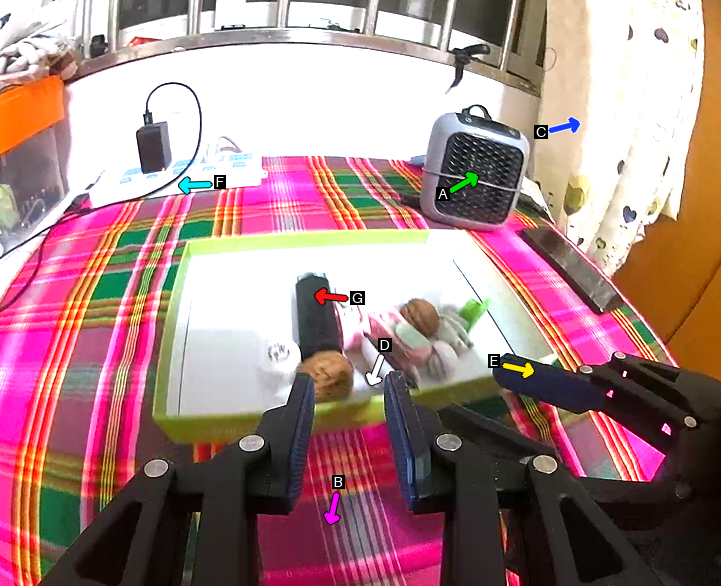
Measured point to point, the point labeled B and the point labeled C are 56.0 cm apart.
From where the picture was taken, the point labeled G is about 20.8 cm away.
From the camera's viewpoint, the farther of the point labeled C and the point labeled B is the point labeled C.
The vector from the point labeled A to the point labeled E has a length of 25.0 cm.
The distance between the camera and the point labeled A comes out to 31.6 cm.
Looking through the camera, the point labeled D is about 18.8 cm away.
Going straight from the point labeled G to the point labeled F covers 27.8 cm.
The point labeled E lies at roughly 13.1 cm from the camera.
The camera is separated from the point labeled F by 34.5 cm.
